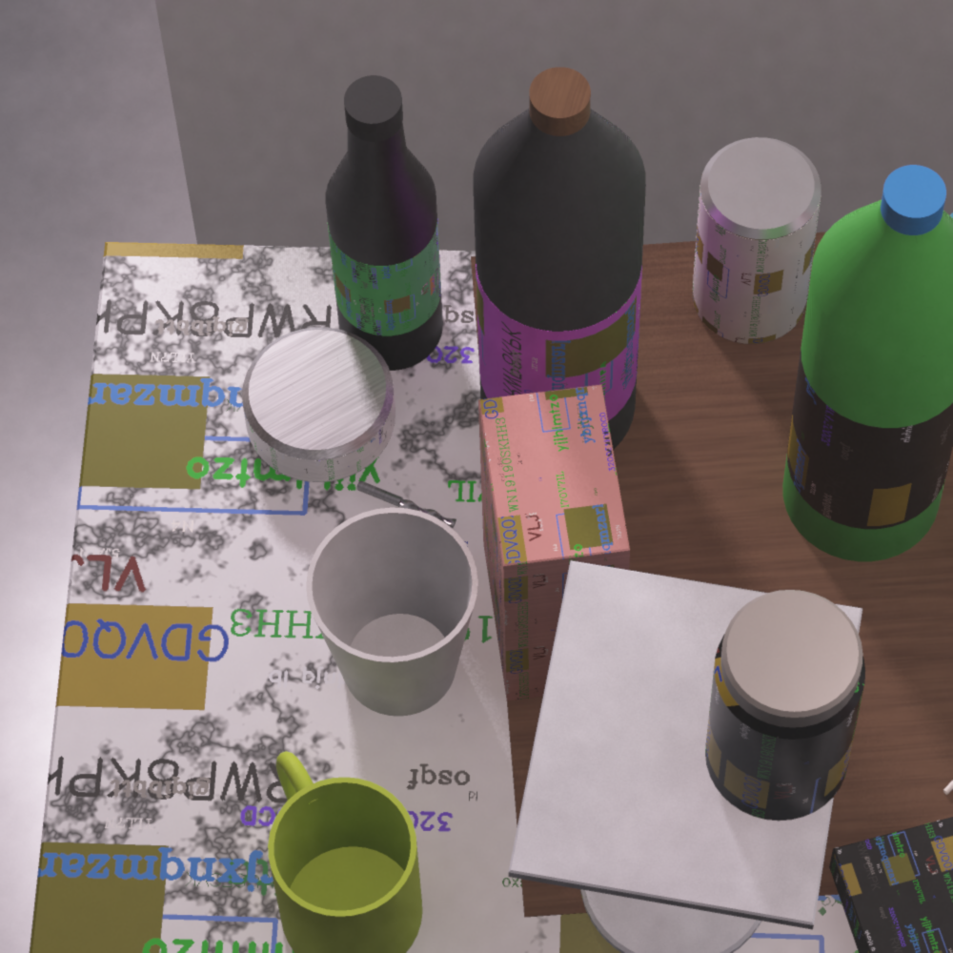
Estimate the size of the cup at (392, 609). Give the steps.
True span ≈ 8.7 cm
Edges: (306, 586), (466, 630)
Span in pixels = √((466 − 306)² + (630 − 586)²) = 166 px
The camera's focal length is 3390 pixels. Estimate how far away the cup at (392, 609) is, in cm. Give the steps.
Depth = focal length × true span / span in pixels = 3390 × 8.7 / 166 = 177.7 cm
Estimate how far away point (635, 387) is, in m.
1.89
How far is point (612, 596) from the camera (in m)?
1.66
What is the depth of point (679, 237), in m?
2.49
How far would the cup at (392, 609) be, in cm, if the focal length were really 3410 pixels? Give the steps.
Depth = focal length × true span / span in pixels = 3410 × 8.7 / 166 = 178.7 cm
